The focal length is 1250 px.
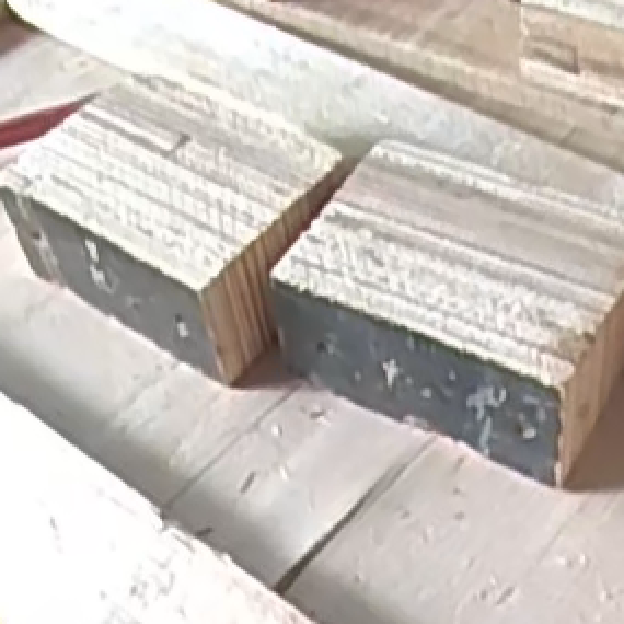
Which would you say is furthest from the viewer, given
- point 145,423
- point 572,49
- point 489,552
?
point 572,49

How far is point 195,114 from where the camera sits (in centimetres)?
53.3

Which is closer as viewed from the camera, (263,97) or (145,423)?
(145,423)

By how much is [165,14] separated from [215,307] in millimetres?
273

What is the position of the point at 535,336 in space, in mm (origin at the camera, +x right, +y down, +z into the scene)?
(77, 8, 428)

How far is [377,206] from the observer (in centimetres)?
48.2

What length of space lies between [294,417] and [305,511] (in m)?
0.045

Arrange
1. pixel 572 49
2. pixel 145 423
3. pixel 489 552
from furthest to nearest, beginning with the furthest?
pixel 572 49 > pixel 145 423 > pixel 489 552

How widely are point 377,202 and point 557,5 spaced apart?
0.503 ft

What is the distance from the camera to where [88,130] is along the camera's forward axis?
0.526 metres

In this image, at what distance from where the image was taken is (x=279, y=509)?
1.514ft

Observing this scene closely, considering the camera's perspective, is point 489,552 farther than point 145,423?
No

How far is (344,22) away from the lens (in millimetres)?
665

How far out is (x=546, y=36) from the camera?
0.575m

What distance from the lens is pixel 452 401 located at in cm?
45.2

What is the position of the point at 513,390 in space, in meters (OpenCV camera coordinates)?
(0.069, 0.027, 0.425)

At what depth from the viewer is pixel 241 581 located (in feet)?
1.398

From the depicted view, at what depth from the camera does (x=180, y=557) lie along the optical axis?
437 millimetres

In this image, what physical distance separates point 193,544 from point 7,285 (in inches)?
7.10

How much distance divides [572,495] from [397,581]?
0.072 m

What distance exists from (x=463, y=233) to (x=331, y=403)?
0.282ft

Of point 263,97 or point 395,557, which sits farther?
point 263,97

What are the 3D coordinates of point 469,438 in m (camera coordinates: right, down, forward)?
(0.058, 0.047, 0.462)
